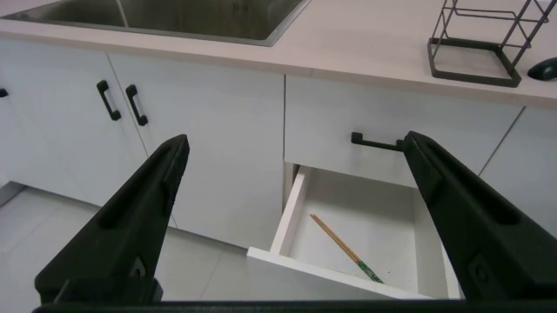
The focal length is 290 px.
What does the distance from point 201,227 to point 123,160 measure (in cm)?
32.0

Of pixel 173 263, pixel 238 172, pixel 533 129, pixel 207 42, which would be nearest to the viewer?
pixel 533 129

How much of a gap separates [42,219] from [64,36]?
0.887 m

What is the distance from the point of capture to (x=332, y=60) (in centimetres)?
49.4

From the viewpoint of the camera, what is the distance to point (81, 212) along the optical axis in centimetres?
114.5

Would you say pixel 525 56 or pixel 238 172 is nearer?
pixel 525 56

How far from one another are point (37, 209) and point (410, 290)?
1.396m

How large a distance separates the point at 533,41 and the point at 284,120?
0.537 metres

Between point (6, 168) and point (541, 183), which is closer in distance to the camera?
point (541, 183)

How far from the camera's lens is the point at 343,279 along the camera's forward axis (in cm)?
46.7

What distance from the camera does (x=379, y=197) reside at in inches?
31.20

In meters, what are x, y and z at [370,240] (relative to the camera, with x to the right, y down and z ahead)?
(0.230, 0.196, 0.703)

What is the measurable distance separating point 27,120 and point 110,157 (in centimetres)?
27.9

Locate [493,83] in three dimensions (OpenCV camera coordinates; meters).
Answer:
(0.328, -0.119, 0.425)

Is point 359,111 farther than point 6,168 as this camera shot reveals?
No

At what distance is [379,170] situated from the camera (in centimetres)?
59.1

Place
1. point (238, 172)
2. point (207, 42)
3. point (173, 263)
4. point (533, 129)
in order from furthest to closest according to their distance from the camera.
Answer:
point (173, 263) > point (238, 172) > point (207, 42) > point (533, 129)

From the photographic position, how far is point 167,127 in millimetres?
681

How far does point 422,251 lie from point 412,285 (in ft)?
0.257

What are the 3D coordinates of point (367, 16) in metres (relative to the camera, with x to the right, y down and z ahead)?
(0.221, -0.359, 0.693)

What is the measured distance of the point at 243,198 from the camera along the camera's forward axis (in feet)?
2.542

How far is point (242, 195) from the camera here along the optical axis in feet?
2.518

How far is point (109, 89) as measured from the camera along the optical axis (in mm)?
659
